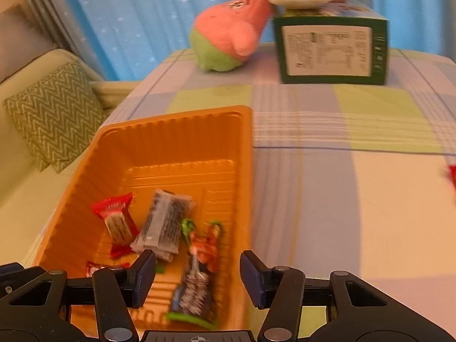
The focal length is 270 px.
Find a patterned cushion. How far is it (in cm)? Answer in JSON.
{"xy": [57, 114], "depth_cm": 101.1}
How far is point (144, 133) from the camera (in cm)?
35.6
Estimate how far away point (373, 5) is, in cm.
45.8
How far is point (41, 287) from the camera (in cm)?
7.6
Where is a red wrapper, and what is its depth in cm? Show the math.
Pixel: (112, 209)
Edges: (110, 197), (131, 251)
Size in pixels = √((131 - 110)² + (251 - 197)²) = 58 px
True size ≈ 6.5 cm
Depth = focal length · true size / size in pixels = 270 · 6.5 / 58 = 30.3 cm
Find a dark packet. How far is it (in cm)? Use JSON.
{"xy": [193, 301], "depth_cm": 22.1}
